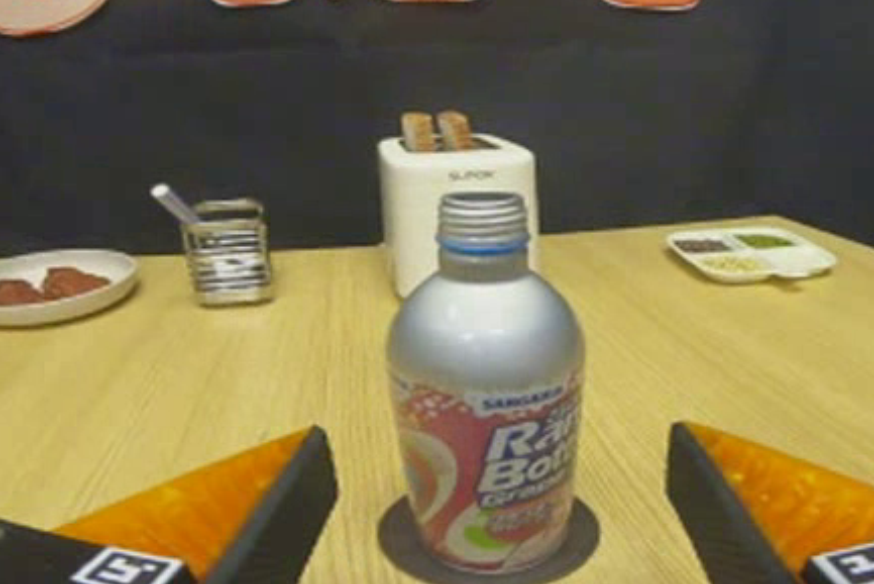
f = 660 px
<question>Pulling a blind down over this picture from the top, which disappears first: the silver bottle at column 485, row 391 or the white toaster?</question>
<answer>The white toaster.</answer>
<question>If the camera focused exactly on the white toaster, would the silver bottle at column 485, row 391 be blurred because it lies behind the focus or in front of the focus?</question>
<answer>In front of the focus.</answer>
